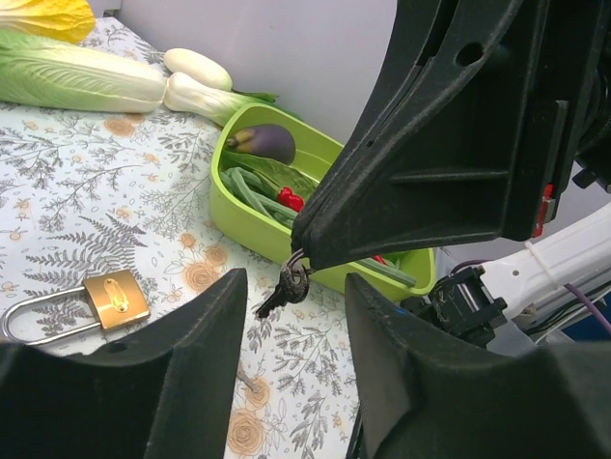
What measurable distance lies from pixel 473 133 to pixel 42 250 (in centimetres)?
39.4

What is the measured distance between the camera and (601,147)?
0.22m

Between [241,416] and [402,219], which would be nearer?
[402,219]

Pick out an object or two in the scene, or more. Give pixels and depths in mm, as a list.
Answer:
- small dark key (285, 286): 123 mm

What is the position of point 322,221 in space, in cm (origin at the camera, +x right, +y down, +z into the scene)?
(0.5, -0.2, 10.8)

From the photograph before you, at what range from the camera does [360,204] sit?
114 mm

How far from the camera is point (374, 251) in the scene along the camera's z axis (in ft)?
0.40

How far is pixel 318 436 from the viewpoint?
1.269 ft

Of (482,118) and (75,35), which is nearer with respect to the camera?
(482,118)

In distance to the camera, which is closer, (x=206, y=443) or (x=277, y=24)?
(x=206, y=443)

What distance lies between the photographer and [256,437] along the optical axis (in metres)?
0.35

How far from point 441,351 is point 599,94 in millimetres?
166

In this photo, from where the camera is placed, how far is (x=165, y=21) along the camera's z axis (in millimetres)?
733

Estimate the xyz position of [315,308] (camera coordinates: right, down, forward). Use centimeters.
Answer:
(1.3, 10.5, 50.1)

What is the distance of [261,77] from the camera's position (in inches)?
28.54

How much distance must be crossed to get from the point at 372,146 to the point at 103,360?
0.09 m

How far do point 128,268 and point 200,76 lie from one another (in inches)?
15.95

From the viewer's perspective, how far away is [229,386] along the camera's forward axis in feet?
0.39
